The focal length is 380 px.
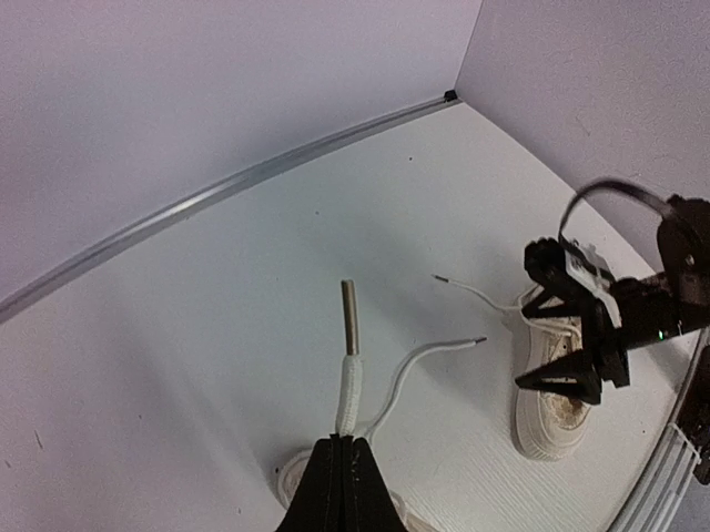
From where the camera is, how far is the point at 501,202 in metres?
0.596

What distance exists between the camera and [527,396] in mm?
387

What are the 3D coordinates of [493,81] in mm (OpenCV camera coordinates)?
(324, -389, 724)

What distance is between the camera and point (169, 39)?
0.349m

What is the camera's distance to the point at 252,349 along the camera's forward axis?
0.418 meters

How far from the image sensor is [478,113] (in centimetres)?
74.5

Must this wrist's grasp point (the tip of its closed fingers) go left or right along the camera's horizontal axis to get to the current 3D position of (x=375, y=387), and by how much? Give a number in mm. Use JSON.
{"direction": "right", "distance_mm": 34}

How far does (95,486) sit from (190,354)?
197mm

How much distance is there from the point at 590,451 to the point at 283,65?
2.205 feet

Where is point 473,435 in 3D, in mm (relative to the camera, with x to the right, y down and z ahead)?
(146, 202, 384)

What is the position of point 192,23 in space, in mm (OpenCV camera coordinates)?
(-176, -271, 353)

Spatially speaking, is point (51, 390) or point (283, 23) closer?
point (51, 390)

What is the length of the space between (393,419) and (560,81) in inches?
26.34

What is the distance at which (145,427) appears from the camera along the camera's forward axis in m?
0.350

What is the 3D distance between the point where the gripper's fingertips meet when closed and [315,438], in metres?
0.311

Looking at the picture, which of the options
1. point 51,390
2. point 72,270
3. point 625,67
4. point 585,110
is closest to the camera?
point 51,390

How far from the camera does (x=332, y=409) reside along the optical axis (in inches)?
15.34

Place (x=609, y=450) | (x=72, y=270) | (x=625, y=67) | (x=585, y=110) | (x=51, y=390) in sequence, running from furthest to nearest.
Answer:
(x=585, y=110) → (x=625, y=67) → (x=72, y=270) → (x=609, y=450) → (x=51, y=390)

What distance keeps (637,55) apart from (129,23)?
0.745 meters

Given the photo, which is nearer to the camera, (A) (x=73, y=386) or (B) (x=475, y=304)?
(A) (x=73, y=386)

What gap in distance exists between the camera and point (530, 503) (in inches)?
13.30

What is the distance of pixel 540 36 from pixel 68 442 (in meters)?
0.984

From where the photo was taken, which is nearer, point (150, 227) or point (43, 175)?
point (43, 175)

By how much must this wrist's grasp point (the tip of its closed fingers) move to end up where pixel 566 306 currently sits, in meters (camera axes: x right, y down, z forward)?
(0.220, -0.005, 0.237)

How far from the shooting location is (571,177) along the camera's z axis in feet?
2.162

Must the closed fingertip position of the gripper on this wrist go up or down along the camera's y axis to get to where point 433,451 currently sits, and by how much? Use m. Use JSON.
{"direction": "down", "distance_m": 0.160}

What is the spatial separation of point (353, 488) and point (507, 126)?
2.728ft
